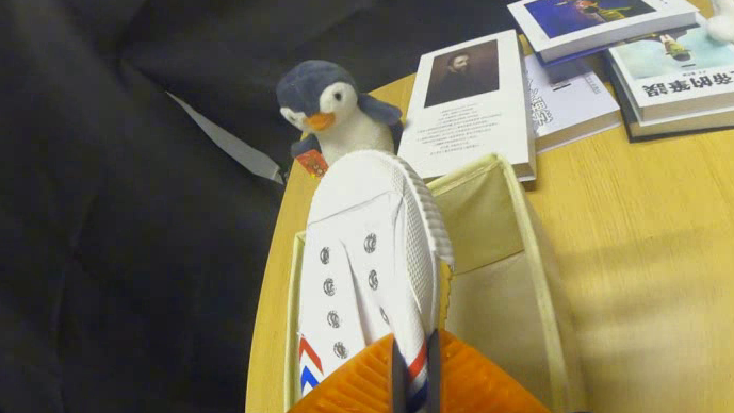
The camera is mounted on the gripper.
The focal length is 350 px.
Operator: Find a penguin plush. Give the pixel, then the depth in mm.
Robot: x=338, y=106, 412 mm
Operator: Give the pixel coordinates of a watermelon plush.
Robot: No watermelon plush visible
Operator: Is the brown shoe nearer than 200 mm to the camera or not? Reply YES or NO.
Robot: No brown shoe visible
